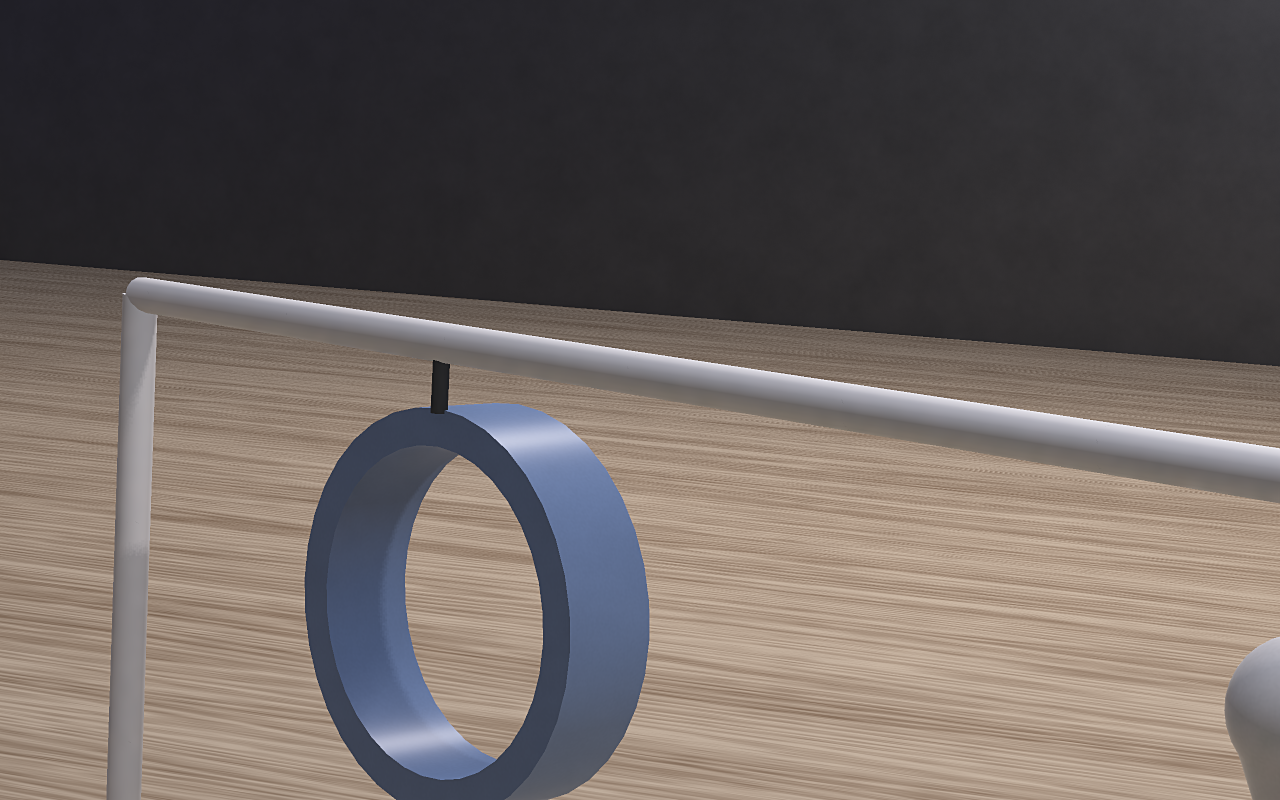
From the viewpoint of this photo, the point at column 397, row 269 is 12.1 feet away.
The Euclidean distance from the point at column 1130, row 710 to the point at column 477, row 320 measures 6.9 feet.
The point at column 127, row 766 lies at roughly 2.2 feet from the camera.
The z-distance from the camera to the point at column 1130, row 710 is 4.1 feet.
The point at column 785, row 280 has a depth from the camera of 11.4 feet.
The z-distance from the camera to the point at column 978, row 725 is 4.0 feet.
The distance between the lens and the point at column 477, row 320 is 10.8 feet.
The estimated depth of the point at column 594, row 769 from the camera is 1.9 feet.
